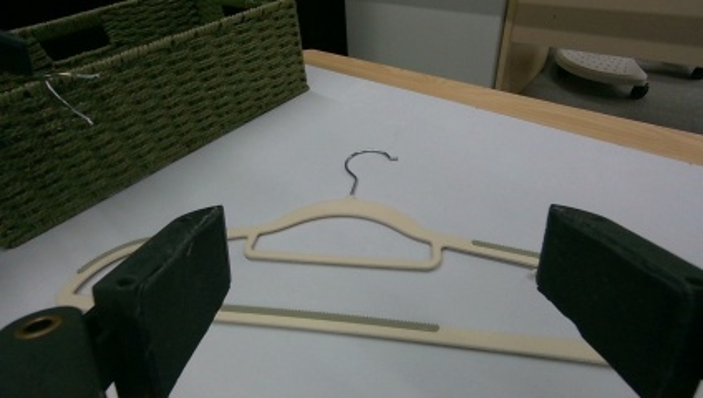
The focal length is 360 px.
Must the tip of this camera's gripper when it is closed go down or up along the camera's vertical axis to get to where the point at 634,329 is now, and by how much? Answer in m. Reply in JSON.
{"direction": "down", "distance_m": 0.017}

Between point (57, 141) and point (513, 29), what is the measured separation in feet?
4.677

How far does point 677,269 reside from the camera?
64 millimetres

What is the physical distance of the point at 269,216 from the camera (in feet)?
1.039

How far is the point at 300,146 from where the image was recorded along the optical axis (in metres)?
0.396

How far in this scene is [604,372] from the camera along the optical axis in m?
0.194

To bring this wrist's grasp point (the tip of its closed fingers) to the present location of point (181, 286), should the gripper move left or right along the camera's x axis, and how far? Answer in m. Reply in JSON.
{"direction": "left", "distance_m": 0.043}

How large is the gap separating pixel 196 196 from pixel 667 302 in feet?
1.157

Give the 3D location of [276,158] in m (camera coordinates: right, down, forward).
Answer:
(-0.079, -0.044, 0.385)

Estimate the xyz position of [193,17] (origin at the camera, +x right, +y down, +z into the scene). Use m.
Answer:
(-0.256, -0.298, 0.583)

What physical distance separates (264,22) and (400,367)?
1.269 feet

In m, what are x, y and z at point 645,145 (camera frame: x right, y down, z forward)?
(0.303, -0.056, 0.365)

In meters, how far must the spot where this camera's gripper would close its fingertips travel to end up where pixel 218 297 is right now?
0.051

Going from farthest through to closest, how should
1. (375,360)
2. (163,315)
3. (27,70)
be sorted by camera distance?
(27,70) > (375,360) > (163,315)

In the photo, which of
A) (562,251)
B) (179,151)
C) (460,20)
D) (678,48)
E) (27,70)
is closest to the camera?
(562,251)

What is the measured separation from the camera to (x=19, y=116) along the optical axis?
0.950ft

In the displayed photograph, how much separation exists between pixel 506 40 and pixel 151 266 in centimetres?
151.9

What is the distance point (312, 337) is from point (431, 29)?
58.53 inches

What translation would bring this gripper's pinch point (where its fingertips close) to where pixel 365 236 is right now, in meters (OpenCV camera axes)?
(0.003, 0.021, 0.176)

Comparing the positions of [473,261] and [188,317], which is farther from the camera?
[473,261]

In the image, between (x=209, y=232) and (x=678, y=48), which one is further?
(x=678, y=48)

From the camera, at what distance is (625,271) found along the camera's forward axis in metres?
0.070

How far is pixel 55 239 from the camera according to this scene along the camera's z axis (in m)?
0.321

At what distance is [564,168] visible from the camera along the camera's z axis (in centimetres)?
32.4

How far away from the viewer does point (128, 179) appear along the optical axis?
1.207 ft

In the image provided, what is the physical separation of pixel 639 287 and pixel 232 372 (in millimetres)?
212
